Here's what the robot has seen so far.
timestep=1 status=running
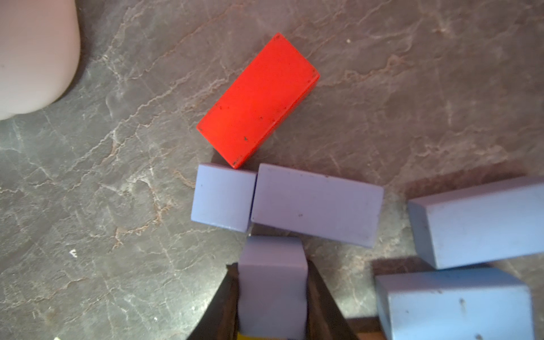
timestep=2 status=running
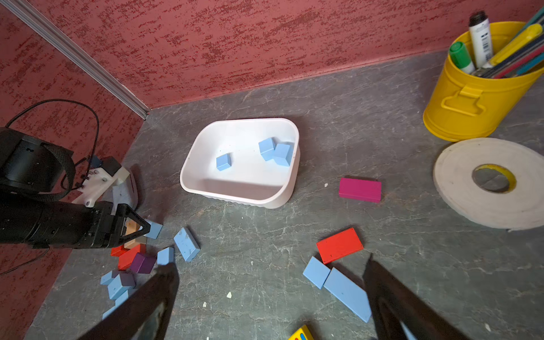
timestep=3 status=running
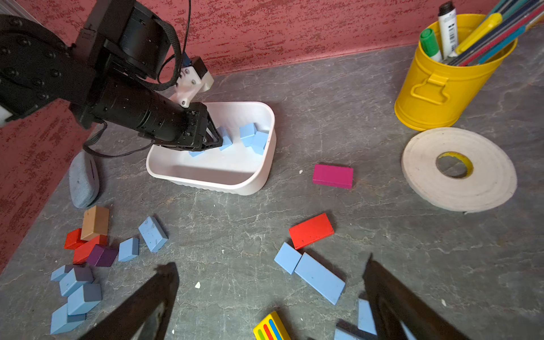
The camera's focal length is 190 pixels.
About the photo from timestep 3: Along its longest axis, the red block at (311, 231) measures 6 cm.
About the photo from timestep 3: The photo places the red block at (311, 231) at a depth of 28 cm.
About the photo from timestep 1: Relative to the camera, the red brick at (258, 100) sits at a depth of 9 cm.
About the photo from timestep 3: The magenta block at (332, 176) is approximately 3 cm in width.
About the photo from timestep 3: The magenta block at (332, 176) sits 31 cm from the camera.
